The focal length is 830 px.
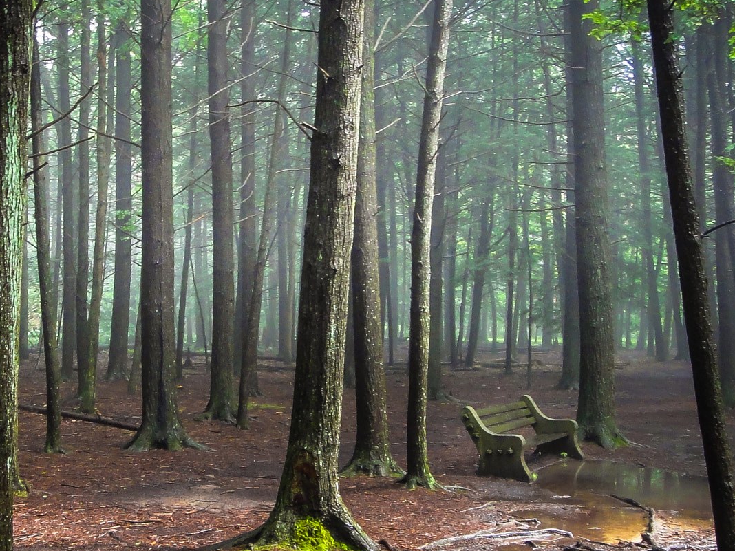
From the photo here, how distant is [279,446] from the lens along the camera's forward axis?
14.7 m

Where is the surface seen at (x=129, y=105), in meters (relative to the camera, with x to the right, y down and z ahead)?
(-8.11, -5.75, 28.13)

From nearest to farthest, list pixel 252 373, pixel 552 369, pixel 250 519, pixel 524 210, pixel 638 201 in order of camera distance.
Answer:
1. pixel 250 519
2. pixel 252 373
3. pixel 524 210
4. pixel 552 369
5. pixel 638 201

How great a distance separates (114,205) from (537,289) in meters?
19.4

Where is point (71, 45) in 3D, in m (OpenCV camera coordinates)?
(-10.35, -8.02, 28.91)

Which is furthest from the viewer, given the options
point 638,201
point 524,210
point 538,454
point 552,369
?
point 638,201

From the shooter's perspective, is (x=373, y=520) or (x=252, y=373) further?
(x=252, y=373)

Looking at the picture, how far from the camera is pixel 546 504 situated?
1058 centimetres

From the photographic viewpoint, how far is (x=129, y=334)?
976 inches

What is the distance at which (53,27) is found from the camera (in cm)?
2378

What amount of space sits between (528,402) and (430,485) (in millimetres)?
4058

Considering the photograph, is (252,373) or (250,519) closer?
(250,519)

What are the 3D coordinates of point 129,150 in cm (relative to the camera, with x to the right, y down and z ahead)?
(-767, -398, 2647)

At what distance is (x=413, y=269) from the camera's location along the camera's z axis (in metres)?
10.7

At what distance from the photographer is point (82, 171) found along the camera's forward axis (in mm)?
21826

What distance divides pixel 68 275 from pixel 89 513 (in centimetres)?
1426

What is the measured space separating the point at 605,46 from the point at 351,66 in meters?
26.3

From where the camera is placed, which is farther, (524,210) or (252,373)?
(524,210)

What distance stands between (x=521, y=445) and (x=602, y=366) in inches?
183

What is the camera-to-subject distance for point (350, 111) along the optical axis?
27.4 feet

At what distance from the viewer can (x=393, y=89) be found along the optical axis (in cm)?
3530

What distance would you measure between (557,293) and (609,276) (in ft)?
87.6

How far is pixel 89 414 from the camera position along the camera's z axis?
16.1 metres
